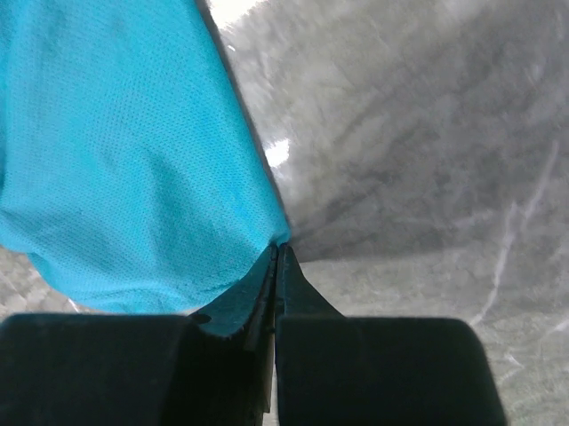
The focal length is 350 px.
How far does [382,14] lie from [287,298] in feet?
0.260

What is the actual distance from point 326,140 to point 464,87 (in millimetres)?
43

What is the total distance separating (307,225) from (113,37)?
91mm

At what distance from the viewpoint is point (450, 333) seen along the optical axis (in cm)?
3.3

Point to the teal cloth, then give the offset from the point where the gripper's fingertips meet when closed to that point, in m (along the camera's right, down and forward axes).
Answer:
(125, 151), offset (-0.056, -0.041, -0.021)

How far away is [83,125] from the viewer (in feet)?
0.416

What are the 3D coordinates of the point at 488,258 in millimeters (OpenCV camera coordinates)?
(74, 18, 130)

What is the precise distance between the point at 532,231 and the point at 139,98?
0.465 feet

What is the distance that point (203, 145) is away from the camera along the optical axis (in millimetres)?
122

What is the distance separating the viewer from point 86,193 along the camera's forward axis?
0.144m

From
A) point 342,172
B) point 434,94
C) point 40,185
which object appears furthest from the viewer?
point 40,185

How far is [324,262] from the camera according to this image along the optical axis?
0.488 ft

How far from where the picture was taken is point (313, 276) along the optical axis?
155 millimetres

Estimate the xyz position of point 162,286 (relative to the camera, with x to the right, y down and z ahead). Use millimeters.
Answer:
(-58, 34, 158)

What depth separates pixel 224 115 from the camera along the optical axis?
115 millimetres

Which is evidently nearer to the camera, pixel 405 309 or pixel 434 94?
pixel 434 94

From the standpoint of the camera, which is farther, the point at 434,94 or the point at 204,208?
the point at 204,208

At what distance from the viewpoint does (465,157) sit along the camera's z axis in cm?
11.0
